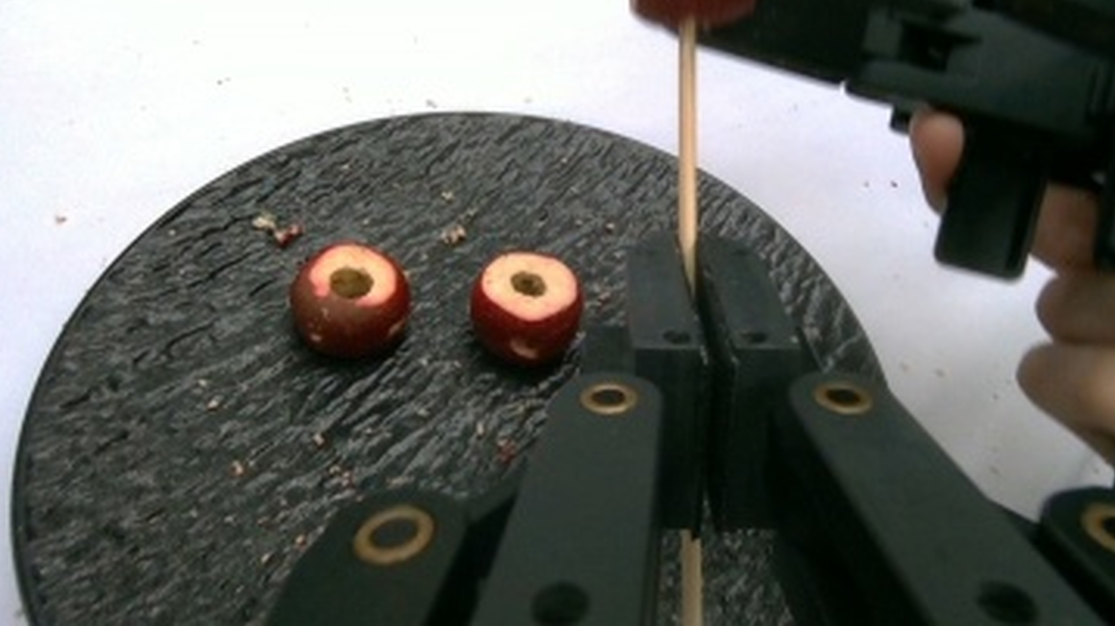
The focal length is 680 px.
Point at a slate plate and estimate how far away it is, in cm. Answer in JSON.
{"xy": [144, 393], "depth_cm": 15.2}
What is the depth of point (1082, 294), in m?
0.125
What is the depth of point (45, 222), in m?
0.200
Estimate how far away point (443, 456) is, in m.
0.166
